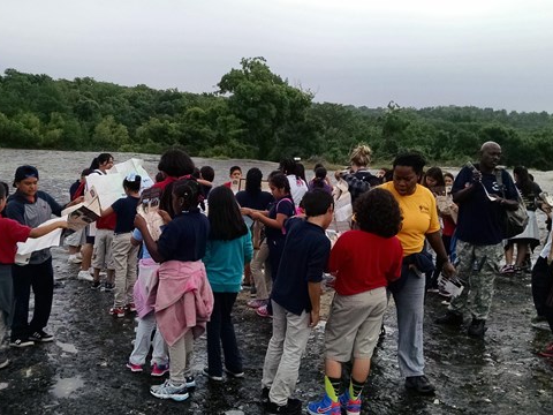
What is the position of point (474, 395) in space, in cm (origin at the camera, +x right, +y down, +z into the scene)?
(172, 164, 466)

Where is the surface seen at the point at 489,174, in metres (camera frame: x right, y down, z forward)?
(2.28, -0.35, 5.76)

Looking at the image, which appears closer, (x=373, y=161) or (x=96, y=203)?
(x=96, y=203)

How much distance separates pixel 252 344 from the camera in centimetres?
565

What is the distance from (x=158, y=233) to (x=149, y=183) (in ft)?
6.83

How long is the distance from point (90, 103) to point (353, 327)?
2196 inches

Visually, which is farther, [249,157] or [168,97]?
[168,97]

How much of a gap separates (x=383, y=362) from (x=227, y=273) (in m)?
1.93

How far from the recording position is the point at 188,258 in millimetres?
4214

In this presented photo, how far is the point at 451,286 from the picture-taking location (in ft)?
17.8

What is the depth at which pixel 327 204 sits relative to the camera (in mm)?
3940

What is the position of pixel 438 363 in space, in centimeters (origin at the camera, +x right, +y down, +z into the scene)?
(160, 154, 530)

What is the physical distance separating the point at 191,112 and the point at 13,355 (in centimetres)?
3835

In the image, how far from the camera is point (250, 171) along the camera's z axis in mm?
6337

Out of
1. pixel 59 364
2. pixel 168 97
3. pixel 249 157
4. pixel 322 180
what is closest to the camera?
pixel 59 364

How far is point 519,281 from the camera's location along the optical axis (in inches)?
346

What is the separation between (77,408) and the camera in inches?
162

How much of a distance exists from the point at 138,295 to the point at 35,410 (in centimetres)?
119

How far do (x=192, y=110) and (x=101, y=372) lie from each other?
38.7 metres

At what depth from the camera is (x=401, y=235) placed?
4511mm

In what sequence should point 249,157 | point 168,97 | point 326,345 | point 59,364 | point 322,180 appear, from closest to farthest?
point 326,345 → point 59,364 → point 322,180 → point 249,157 → point 168,97

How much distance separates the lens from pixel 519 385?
4.89 meters

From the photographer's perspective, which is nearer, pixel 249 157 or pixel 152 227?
pixel 152 227
